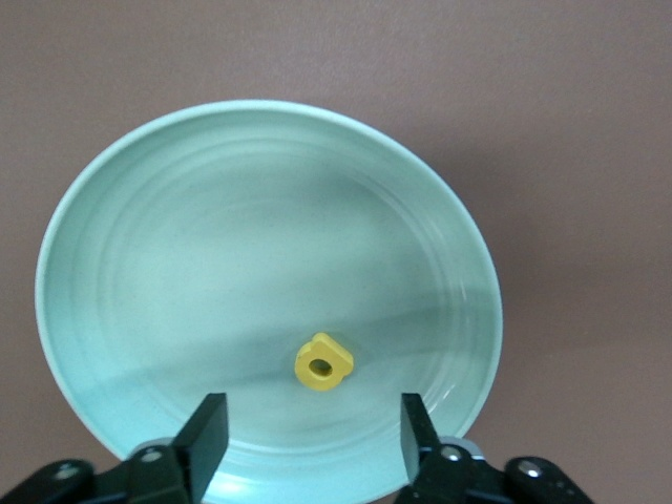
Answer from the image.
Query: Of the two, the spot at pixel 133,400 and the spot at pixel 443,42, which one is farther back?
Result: spot at pixel 133,400
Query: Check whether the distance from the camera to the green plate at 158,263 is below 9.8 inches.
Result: Yes.
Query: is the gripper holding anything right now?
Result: no, its jaws are apart with nothing held between them.
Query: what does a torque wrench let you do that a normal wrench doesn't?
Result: it lets you tighten a bolt to a specific torque so it's not too loose or too tight.
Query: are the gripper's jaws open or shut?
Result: they're open, with a wide gap between them.
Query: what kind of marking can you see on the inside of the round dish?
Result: faint circular rings
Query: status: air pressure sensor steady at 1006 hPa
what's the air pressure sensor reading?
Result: 1006 hPa
